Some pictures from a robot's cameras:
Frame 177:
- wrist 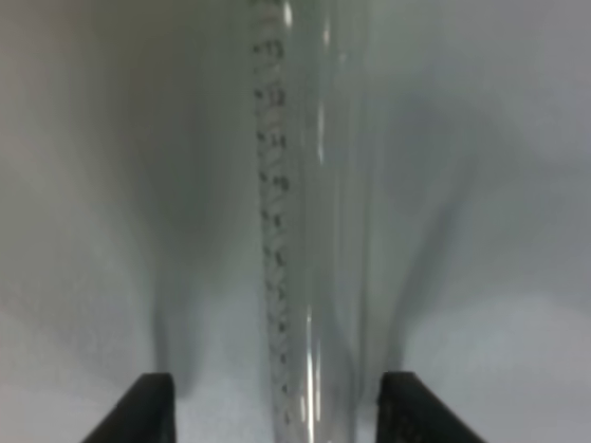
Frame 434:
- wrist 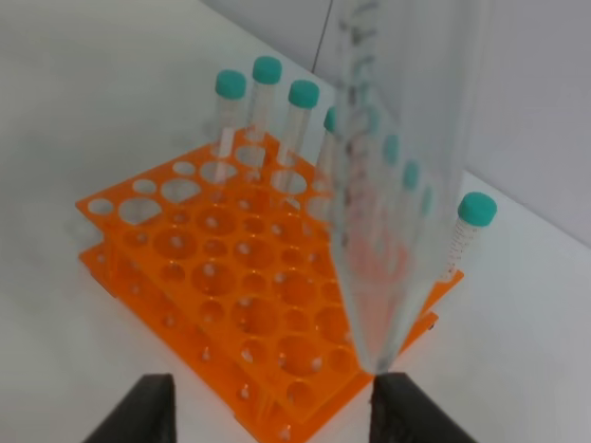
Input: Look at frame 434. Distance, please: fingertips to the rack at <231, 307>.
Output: ~27 cm.
